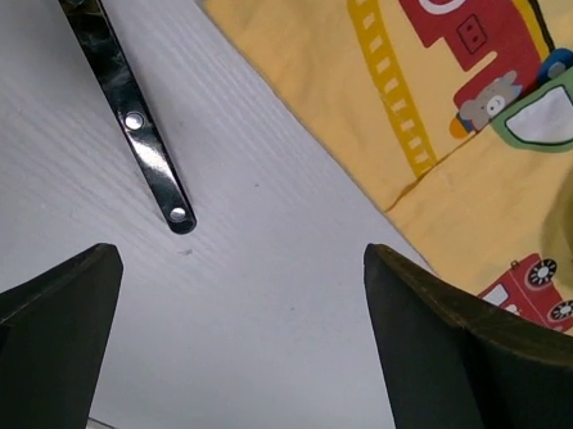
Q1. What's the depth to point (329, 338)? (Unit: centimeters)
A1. Approximately 29.3 centimeters

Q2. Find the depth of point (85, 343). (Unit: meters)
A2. Approximately 0.120 meters

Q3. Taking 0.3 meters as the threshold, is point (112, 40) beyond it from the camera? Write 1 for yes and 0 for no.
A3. 0

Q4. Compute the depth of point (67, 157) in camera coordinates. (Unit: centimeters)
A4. Approximately 18.8 centimeters

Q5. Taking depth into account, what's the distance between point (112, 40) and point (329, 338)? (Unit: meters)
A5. Approximately 0.202 meters

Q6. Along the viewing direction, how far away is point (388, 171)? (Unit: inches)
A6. Approximately 9.2 inches

